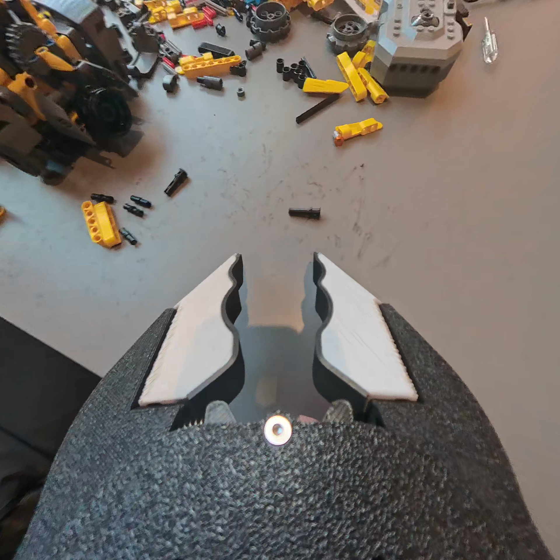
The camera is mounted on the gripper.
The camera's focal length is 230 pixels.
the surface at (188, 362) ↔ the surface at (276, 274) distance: 4.1 in.
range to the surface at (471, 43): 8.8 in.
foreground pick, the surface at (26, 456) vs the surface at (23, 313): The surface at (23, 313).
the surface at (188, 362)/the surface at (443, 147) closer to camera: The surface at (188, 362).
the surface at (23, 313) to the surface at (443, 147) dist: 13.5 in.
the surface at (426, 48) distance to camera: 7.0 in.
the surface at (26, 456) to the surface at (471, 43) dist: 22.6 in.
